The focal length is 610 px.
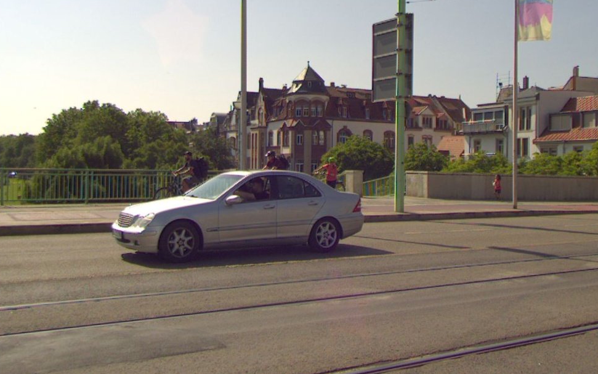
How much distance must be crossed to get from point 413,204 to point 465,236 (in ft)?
24.9

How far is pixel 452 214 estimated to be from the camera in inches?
772

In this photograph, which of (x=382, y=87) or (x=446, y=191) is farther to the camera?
(x=446, y=191)

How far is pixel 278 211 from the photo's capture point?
33.3 ft

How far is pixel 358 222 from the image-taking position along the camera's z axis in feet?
36.7

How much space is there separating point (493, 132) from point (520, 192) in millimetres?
37466

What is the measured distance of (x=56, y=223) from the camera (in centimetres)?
1345

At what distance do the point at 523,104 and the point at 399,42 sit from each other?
4576 centimetres

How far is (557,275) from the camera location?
8053 mm

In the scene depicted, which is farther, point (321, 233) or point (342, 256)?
point (321, 233)

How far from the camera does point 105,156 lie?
40.3 metres

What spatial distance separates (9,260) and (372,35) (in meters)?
14.9

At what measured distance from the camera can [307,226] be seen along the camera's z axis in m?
10.5

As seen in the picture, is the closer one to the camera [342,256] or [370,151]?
[342,256]

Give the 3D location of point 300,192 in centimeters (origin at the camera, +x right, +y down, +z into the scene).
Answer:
(2, 8, 1081)

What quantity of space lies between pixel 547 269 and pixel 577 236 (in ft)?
14.3

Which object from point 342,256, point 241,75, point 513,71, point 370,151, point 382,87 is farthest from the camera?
point 370,151

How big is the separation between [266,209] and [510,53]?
1561 centimetres

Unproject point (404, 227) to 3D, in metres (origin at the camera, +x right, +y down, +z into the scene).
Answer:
(2.48, 0.92, 14.47)

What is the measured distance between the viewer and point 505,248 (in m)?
10.4

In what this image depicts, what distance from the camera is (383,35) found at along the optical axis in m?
20.3

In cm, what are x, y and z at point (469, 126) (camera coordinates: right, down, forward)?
(1837, -631, 6583)

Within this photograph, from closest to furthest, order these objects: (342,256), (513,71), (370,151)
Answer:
(342,256) → (513,71) → (370,151)
